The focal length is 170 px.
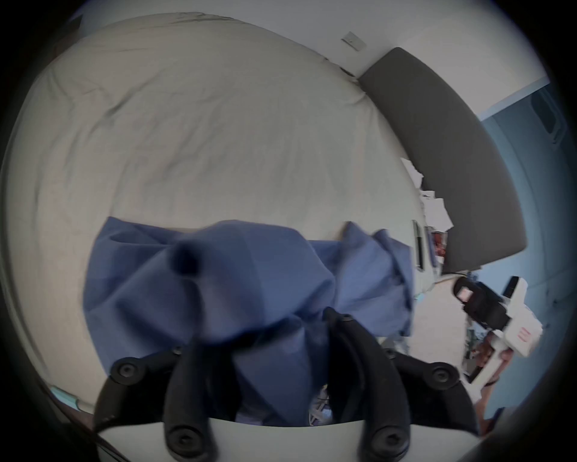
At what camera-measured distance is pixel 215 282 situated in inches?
2.87

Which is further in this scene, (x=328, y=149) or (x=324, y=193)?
(x=328, y=149)

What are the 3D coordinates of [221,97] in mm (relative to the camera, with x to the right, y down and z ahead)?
(-102, -203, 192)

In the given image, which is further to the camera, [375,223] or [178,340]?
[375,223]

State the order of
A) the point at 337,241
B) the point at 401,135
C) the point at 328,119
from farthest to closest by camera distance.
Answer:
the point at 401,135
the point at 328,119
the point at 337,241

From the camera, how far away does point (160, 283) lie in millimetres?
80

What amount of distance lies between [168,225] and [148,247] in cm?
3.2

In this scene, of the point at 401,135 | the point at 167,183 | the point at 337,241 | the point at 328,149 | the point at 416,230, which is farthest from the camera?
the point at 401,135

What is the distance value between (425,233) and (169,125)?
2.593ft

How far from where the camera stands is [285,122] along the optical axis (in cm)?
24.8

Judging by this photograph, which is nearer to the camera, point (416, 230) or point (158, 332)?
point (158, 332)

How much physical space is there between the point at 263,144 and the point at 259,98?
119mm

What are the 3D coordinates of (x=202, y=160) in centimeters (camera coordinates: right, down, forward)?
(-9.2, -7.6, 15.7)

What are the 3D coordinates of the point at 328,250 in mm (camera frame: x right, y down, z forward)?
(45, 21, 193)

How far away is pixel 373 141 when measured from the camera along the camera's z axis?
46.3cm

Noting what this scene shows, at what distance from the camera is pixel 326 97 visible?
1.285 ft

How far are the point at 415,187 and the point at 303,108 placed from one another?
61.7 centimetres

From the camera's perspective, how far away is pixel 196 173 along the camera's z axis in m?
0.150

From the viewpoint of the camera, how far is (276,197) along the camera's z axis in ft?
0.639

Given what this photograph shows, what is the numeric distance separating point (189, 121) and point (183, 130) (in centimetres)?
1.8

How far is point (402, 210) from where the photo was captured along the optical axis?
1.390 feet

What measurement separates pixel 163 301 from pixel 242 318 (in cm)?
5.2

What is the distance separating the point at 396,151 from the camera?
610mm
